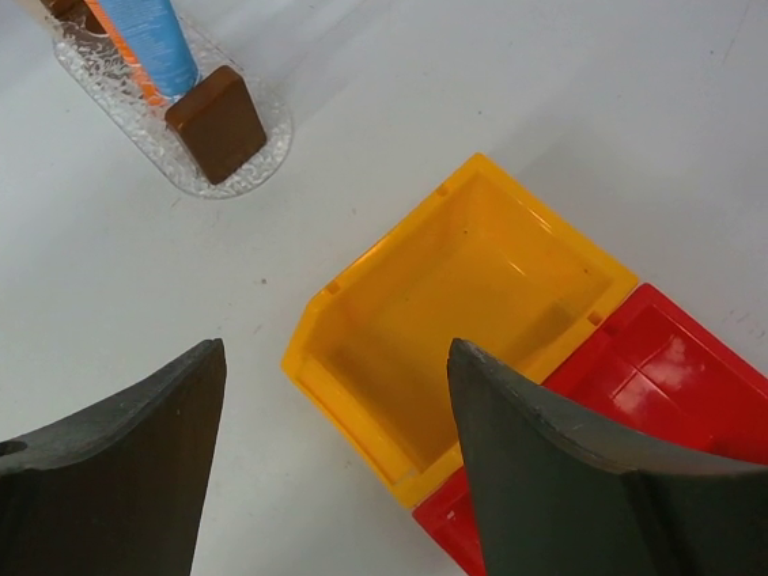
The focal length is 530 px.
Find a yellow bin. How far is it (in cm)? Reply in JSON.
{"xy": [483, 266], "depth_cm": 37.9}
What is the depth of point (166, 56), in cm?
35.2
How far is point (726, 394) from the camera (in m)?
0.282
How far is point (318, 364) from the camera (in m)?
0.329
